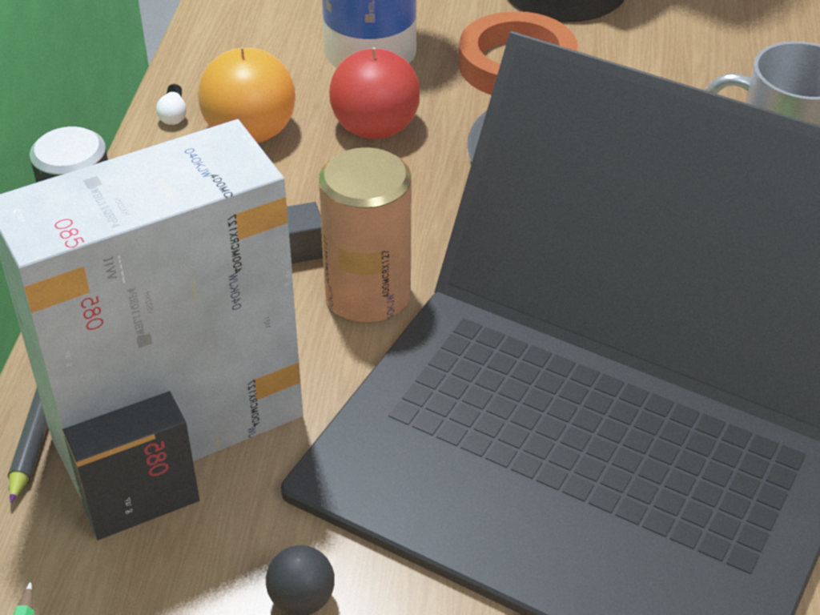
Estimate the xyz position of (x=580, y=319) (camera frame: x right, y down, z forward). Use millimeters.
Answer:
(124, 8, 975)

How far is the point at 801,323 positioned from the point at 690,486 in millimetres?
136

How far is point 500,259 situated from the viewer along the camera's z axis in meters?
0.99

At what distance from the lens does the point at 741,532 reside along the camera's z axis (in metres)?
0.86

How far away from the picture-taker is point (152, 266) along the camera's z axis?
2.579ft

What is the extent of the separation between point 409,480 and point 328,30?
1.682 feet

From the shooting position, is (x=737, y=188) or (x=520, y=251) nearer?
(x=737, y=188)

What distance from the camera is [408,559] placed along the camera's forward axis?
0.85 metres

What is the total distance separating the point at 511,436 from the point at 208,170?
0.28m

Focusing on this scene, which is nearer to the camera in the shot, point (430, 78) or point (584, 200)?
point (584, 200)

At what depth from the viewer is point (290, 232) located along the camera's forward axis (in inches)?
40.83

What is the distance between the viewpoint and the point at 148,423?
2.735ft

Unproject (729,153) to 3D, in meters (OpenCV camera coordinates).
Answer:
(0.219, -0.105, 0.914)

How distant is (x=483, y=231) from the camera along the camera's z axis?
3.273ft

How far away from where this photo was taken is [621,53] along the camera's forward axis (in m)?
1.27

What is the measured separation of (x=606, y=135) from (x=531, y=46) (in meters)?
0.09

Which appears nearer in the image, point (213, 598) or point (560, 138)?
point (213, 598)
